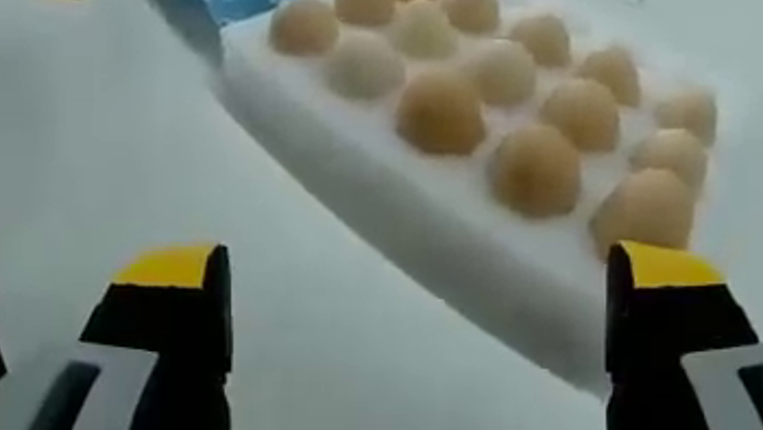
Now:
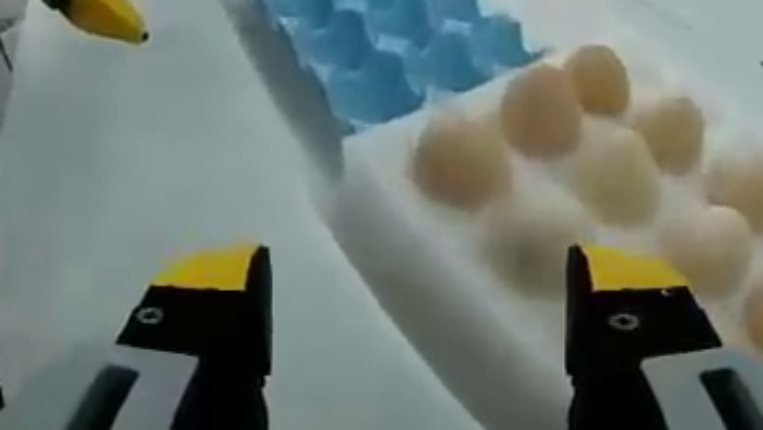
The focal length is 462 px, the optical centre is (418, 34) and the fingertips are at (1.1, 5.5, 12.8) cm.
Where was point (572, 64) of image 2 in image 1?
out of view
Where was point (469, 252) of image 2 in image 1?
[371, 131]
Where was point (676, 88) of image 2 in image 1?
[542, 7]
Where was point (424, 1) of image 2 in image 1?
out of view
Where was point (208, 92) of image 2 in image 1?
[133, 59]
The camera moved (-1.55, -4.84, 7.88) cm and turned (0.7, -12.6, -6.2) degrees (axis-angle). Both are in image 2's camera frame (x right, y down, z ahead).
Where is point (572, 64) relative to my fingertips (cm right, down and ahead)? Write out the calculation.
Same point in image 1: out of view, so can't triangulate
Depth by eye ~ 24.4 cm
Right of the camera ~ 8.5 cm
Down from the camera ~ 1.6 cm
From the fingertips = (right, down, depth) - fingertips = (8.5, 1.6, 24.4) - (1.1, 5.5, 12.8) = (7.4, -3.9, 11.6) cm
Would the fingertips close on that exact spot? no
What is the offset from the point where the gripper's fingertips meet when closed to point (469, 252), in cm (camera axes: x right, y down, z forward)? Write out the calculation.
Same point in image 1: (371, 131)
Lens distortion: too large to triangulate
Depth by eye ~ 15.6 cm
Right of the camera ~ 1.9 cm
Down from the camera ~ 8.0 cm
From the fingertips = (right, down, depth) - fingertips = (1.9, 8.0, 15.6) - (1.1, 5.5, 12.8) = (0.8, 2.5, 2.8) cm
Would the fingertips close on that exact spot? no
